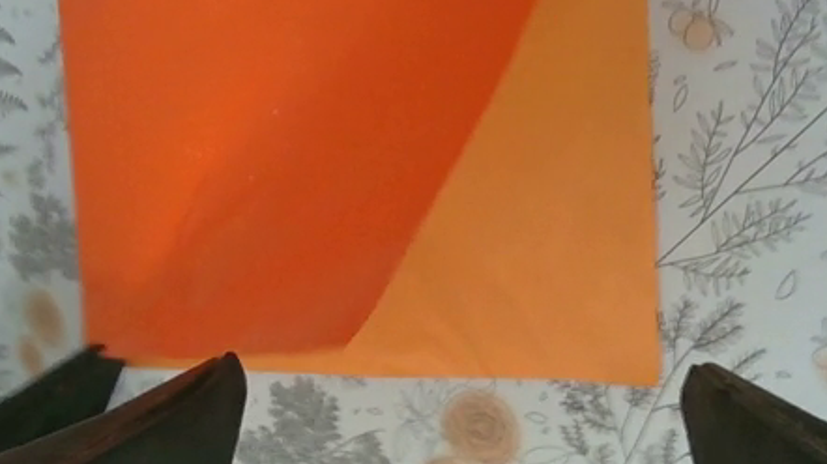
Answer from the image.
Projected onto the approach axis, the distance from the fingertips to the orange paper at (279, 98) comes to 18.3 centimeters.
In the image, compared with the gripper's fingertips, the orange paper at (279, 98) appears higher.
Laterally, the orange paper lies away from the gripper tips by 8.0 centimeters left.
